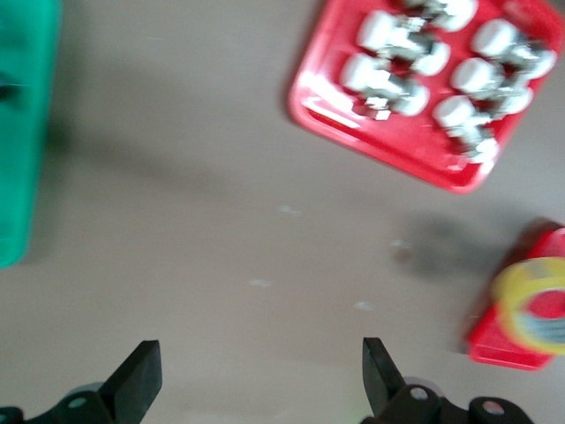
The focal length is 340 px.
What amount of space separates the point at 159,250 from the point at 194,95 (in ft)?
0.702

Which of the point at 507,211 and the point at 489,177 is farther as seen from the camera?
the point at 507,211

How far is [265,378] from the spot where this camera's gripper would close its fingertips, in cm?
52.5

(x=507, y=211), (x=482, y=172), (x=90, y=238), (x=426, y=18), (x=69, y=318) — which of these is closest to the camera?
(x=426, y=18)

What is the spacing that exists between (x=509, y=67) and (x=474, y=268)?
35.5 cm

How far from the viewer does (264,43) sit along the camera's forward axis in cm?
40.2

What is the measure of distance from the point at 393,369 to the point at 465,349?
0.761 meters

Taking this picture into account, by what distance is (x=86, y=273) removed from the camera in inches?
18.22

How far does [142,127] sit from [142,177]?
6.2 cm

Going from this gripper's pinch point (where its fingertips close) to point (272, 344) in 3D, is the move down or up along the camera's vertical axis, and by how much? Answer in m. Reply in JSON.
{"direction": "down", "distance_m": 0.163}

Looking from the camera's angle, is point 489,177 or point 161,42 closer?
point 161,42

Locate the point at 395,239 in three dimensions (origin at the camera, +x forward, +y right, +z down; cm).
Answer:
(57.2, 18.3, 4.0)

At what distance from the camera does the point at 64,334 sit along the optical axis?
1.617 ft

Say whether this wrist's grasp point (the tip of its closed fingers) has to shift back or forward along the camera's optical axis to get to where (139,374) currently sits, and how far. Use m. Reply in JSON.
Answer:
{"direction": "back", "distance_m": 0.036}

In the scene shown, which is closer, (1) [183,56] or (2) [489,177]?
(1) [183,56]

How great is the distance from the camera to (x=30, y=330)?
47.7 cm

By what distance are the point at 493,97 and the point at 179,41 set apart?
418mm

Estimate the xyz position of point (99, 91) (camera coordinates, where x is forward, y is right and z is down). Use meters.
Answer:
(0.379, -0.208, -0.139)

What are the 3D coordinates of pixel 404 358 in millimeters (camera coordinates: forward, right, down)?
(707, 248, 296)

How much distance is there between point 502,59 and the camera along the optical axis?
1.493ft

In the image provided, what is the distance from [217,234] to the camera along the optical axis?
1.602 ft

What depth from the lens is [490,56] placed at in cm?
45.0

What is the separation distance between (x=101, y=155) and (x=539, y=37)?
0.595m

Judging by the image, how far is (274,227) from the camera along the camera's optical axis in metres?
0.506

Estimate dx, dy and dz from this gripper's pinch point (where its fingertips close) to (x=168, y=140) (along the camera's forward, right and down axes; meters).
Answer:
(0.255, -0.134, -0.155)

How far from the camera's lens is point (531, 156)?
22.38 inches

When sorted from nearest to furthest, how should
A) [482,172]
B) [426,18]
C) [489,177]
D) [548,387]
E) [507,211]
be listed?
[426,18]
[482,172]
[489,177]
[507,211]
[548,387]
